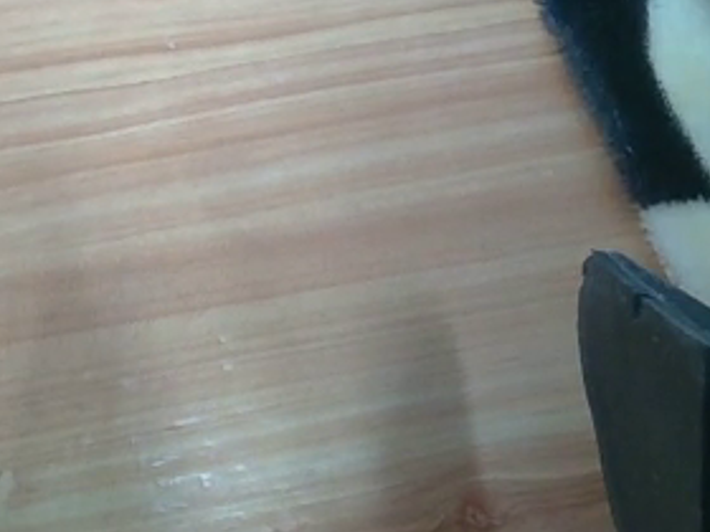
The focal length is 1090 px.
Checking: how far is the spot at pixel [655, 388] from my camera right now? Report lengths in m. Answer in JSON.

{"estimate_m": 0.122}

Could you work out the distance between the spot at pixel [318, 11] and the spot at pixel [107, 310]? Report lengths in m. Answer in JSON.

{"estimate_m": 0.074}

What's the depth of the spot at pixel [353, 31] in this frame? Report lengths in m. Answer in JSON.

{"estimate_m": 0.218}

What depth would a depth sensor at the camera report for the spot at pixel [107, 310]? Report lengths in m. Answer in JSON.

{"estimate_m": 0.190}

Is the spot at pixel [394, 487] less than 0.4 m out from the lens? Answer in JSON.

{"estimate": true}

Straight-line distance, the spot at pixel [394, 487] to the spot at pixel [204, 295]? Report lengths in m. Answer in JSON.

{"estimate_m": 0.047}

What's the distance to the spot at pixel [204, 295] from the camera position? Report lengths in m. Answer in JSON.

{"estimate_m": 0.194}

